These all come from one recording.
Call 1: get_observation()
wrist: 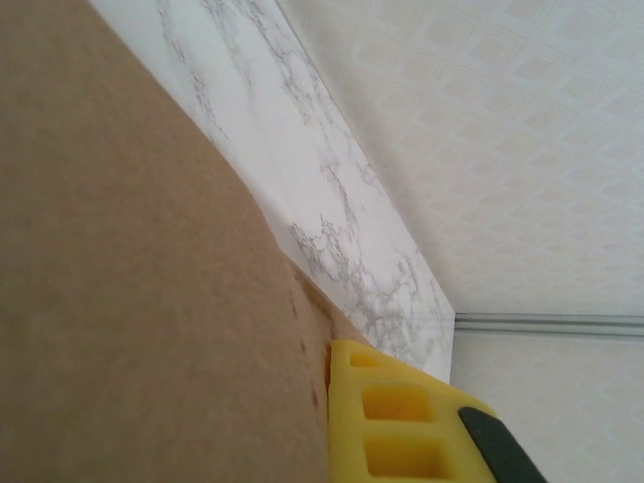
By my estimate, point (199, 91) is 26.9 centimetres from the camera.
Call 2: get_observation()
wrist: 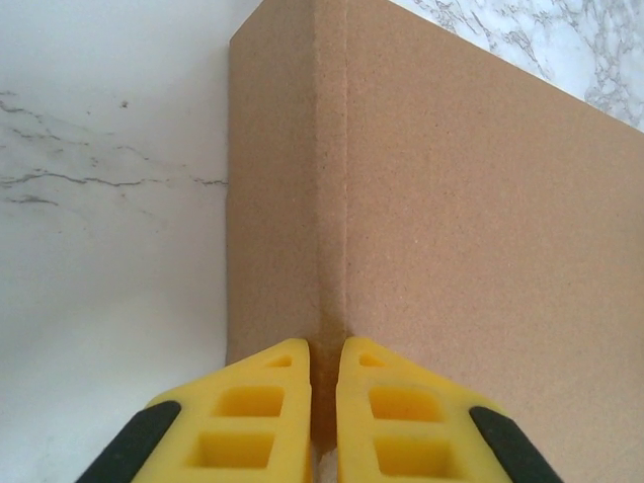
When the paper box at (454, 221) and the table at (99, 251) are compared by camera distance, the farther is the paper box.
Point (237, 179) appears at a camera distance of 11.9 centimetres.
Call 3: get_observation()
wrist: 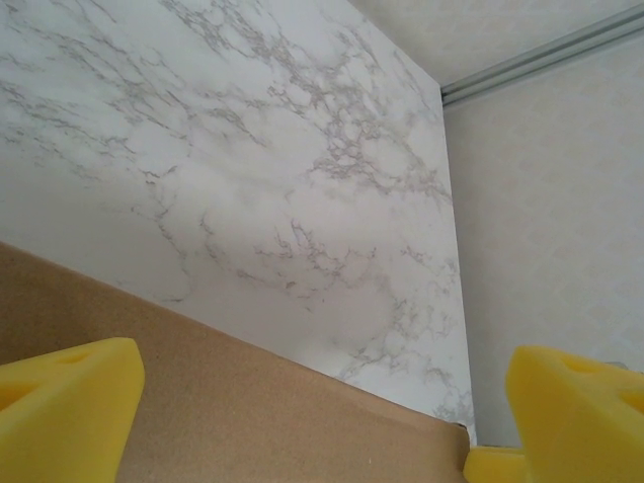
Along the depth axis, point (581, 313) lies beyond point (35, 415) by 56.4 centimetres.
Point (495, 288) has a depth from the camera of 71.8 centimetres.
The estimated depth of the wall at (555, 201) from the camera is 67.0 centimetres.
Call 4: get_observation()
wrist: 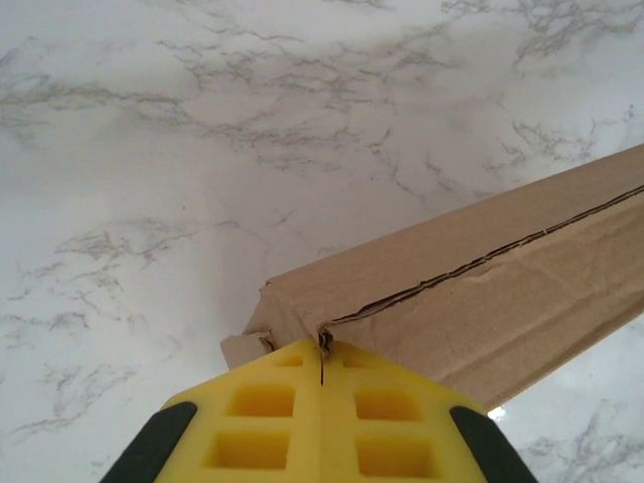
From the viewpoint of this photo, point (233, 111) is 32.9 centimetres away.
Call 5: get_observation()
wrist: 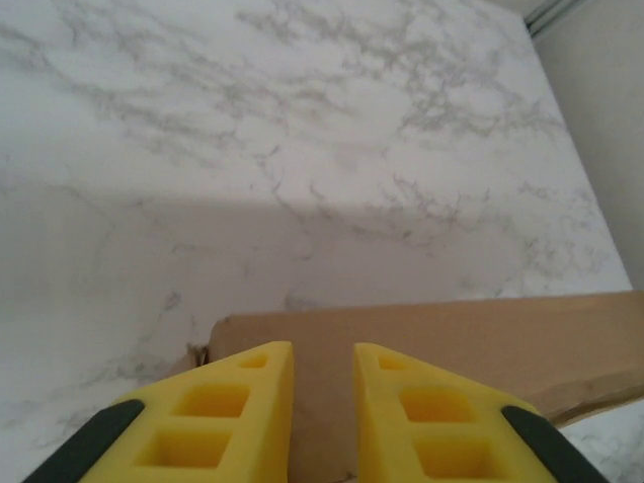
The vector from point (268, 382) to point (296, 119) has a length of 32.4 centimetres.
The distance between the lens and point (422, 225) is 40.1 centimetres.
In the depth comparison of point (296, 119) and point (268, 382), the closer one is point (268, 382).
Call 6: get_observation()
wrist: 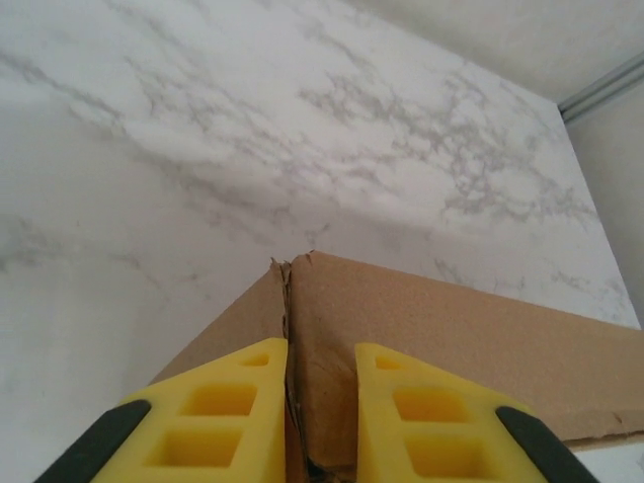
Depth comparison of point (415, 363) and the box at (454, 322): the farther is the box at (454, 322).
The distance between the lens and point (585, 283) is 54.8 centimetres.
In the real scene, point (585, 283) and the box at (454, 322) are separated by 51.9 centimetres, point to point.
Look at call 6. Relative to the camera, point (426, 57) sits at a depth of 54.0 centimetres.
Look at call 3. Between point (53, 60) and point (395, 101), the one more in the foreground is point (53, 60).
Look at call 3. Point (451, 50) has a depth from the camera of 68.9 centimetres.
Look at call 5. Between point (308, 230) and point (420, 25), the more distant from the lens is point (420, 25).
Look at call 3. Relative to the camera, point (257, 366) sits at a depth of 13.8 centimetres.
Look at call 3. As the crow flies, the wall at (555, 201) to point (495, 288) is 18.0 centimetres.
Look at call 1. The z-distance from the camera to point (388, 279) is 52.7 centimetres.
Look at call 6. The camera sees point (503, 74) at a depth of 64.8 centimetres.
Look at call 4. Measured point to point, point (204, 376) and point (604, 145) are 43.5 centimetres apart.
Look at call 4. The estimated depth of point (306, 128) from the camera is 33.9 centimetres.
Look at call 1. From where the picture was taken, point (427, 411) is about 6.4 centimetres away.
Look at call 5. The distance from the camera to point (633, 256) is 63.1 centimetres.
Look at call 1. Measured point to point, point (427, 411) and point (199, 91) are 26.3 centimetres apart.
